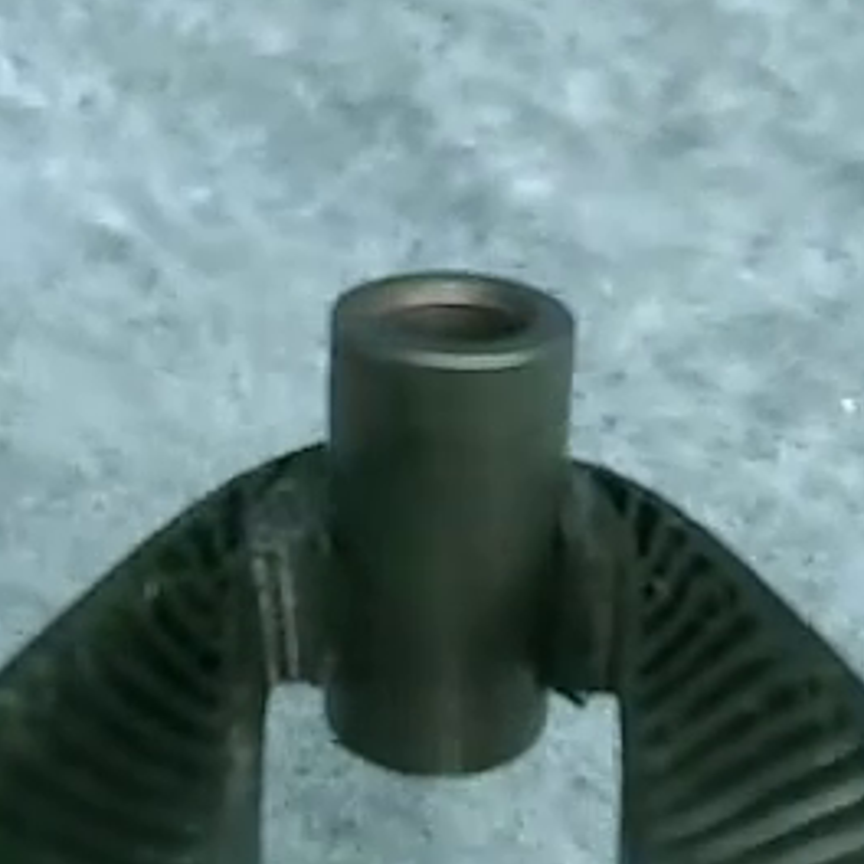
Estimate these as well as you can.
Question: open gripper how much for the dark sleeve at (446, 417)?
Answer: It's about 1.7 centimetres across.

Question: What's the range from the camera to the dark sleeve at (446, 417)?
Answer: Approximately 10.5 centimetres.

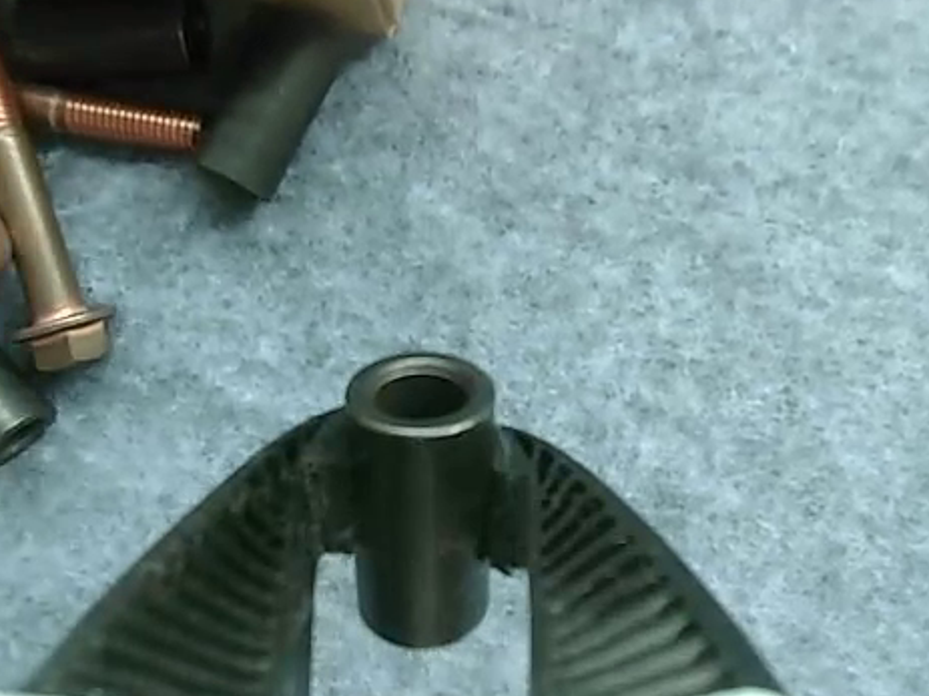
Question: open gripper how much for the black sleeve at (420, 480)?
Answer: It's about 1.9 centimetres across.

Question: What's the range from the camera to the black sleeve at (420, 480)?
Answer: Approximately 11.1 centimetres.

